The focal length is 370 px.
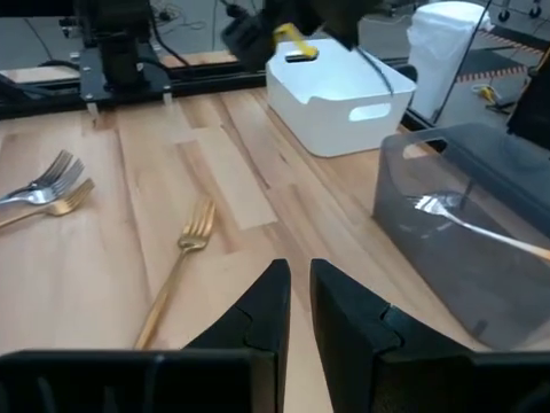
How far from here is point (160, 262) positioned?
328mm

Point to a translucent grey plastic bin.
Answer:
(501, 258)

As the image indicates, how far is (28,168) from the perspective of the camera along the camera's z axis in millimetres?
417

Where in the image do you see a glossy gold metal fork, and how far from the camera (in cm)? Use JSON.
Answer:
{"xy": [172, 280], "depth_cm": 31.2}

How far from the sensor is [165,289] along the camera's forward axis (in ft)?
0.992

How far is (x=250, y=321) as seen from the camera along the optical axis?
68mm

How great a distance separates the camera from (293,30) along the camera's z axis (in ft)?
1.033

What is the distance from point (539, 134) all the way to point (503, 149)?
2099mm

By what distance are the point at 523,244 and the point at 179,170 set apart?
35.0 cm

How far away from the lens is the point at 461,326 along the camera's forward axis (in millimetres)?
298

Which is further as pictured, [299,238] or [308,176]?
[308,176]

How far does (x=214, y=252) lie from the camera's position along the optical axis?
0.340 metres

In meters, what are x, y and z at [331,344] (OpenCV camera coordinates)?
(0.013, 0.032, 0.087)

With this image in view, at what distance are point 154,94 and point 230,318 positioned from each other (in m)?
0.530

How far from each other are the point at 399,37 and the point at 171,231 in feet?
12.381

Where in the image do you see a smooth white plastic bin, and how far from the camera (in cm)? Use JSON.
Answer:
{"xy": [338, 102], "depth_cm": 41.8}

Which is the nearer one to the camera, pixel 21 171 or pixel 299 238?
pixel 299 238

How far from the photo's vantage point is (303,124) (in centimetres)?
46.8

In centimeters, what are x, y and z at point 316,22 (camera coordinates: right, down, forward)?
(3.5, -15.3, 30.9)

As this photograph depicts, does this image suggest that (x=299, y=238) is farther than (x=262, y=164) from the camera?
No
